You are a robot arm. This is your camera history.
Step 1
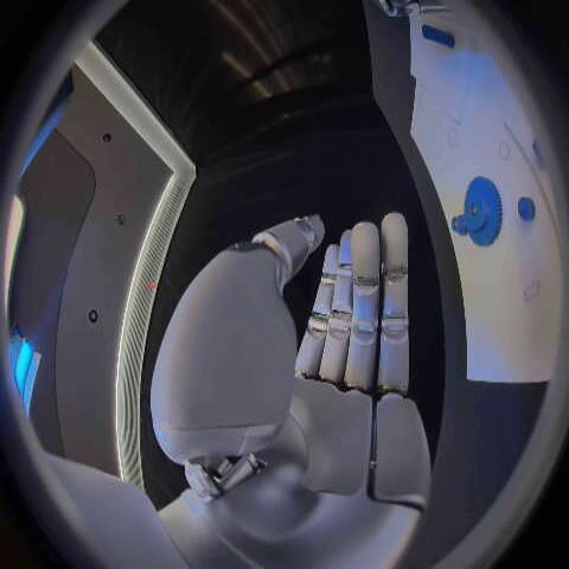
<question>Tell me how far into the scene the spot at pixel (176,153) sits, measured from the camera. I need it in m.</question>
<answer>1.26 m</answer>
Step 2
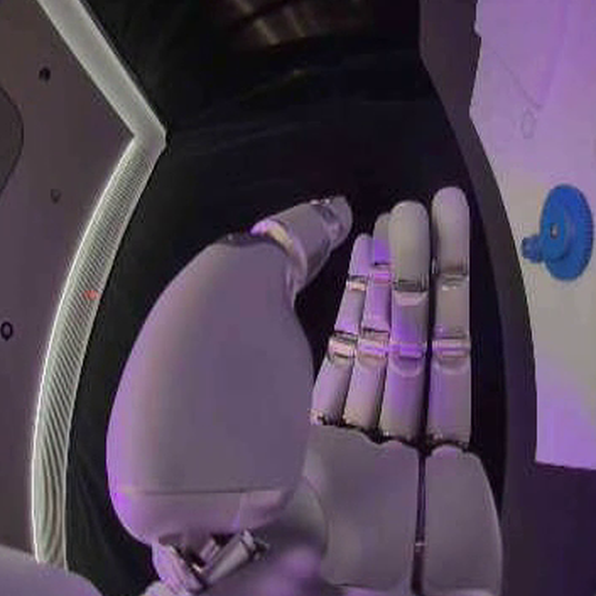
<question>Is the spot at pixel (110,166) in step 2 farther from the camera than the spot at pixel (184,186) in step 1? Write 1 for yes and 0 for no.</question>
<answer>0</answer>
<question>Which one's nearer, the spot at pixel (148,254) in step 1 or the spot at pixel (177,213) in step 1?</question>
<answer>The spot at pixel (148,254) in step 1</answer>
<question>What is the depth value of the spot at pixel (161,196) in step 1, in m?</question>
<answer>1.23 m</answer>
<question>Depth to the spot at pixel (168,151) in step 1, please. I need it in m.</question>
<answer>1.20 m</answer>
